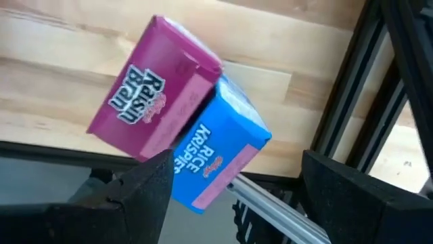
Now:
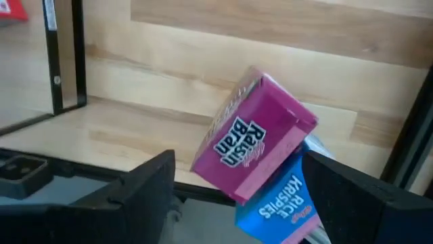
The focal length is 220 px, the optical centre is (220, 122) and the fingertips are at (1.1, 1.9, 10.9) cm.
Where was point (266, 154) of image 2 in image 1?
[169, 108]
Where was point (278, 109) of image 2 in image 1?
[174, 53]
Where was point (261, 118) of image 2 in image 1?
[157, 65]
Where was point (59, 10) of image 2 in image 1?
out of view
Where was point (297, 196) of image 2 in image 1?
[206, 147]
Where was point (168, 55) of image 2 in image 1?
[83, 6]
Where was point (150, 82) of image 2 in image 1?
[63, 39]
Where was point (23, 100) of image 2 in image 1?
out of view
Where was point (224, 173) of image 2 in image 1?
[125, 132]
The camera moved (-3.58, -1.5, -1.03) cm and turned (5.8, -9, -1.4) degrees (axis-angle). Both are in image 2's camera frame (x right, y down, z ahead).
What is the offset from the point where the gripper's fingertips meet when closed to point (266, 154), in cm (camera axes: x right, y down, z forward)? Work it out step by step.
In image 1: (169, 108)
Lens distortion: small
With the camera's turn undone = (169, 108) rotated by (-5.8, 9, 1.4) degrees = (205, 130)
Disparity in x = 205 - 266 = -61 px
Pixels from centre = 205 - 220 = -15 px
Depth = (focal length * move right - pixels from centre * move ahead) / disparity = (220 * (-3.58) - (-15) * (-1.03)) / (-61) = (-787.6 - 15.45) / (-61) = -803.05 / (-61) = 13.2 cm
Right of the camera = (x - centre x) * depth / focal length = (266 - 220) * 13.2 / 220 = 2.8 cm
Down from the camera = (y - centre y) * depth / focal length = (154 - 122) * 13.2 / 220 = 1.9 cm
From the fingertips = (right, down, depth) - fingertips = (2.8, 1.9, 13.2) - (1.1, 1.9, 10.9) = (1.7, 0.0, 2.3) cm
Would closing now pinch that exact spot? no
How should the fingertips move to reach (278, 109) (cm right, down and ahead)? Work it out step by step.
In image 1: (174, 53)
Lens distortion: small
With the camera's turn undone = (174, 53) rotated by (-5.8, 9, 1.4) degrees = (211, 77)
Disparity in x = 211 - 278 = -67 px
Pixels from centre = 211 - 220 = -9 px
Depth = (focal length * move right - pixels from centre * move ahead) / disparity = (220 * (-3.58) - (-9) * (-1.03)) / (-67) = (-787.6 - 9.27) / (-67) = -796.87 / (-67) = 11.9 cm
Right of the camera = (x - centre x) * depth / focal length = (278 - 220) * 11.9 / 220 = 3.1 cm
Down from the camera = (y - centre y) * depth / focal length = (109 - 122) * 11.9 / 220 = -0.7 cm
From the fingertips = (right, down, depth) - fingertips = (3.1, -0.7, 11.9) - (1.1, 1.9, 10.9) = (2.0, -2.6, 1.0) cm
Would closing now pinch that exact spot? no
